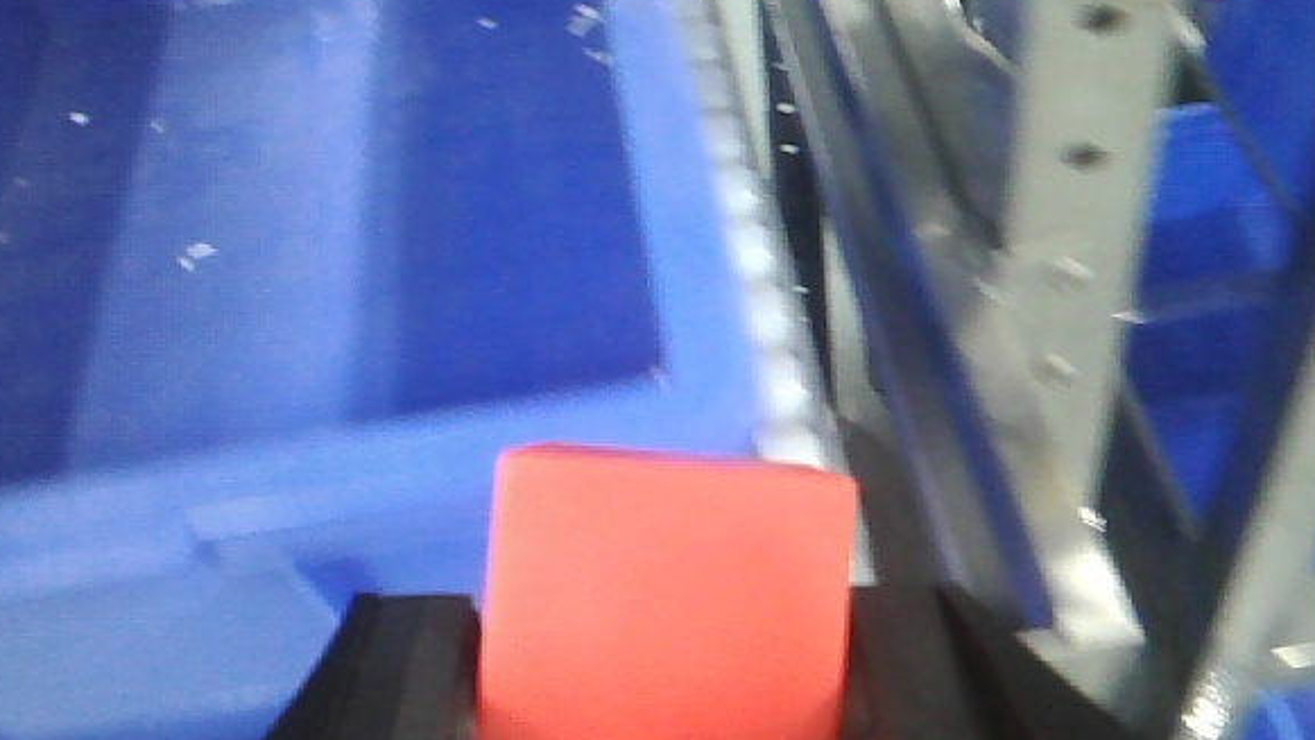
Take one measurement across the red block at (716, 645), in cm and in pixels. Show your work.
True size ≈ 3.4 cm
Endpoints: (485, 626), (846, 656)
Apparent size = √((846 - 485)² + (656 - 626)²) = 362 px
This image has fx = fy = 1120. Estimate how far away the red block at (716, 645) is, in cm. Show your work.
Depth = focal length × true size / apparent size = 1120 × 3.4 / 362 = 10.5 cm
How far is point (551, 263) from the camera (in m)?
0.49
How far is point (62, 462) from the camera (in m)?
0.46
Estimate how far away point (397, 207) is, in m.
0.53
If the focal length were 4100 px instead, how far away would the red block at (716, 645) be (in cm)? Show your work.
Depth = focal length × true size / apparent size = 4100 × 3.4 / 362 = 38.5 cm
